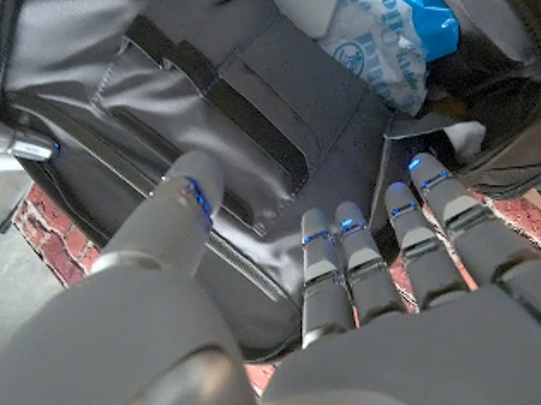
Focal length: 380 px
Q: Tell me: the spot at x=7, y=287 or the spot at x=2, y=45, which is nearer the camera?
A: the spot at x=2, y=45
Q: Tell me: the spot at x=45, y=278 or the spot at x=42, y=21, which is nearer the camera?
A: the spot at x=42, y=21
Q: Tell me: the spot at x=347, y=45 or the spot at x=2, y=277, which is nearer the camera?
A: the spot at x=347, y=45
